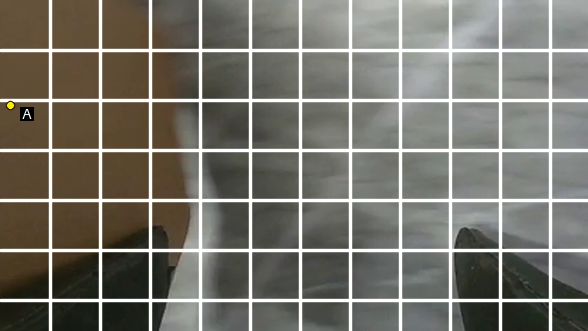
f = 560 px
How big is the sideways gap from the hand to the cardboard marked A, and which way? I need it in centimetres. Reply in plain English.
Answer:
About 5.6 centimetres to the left, I think.
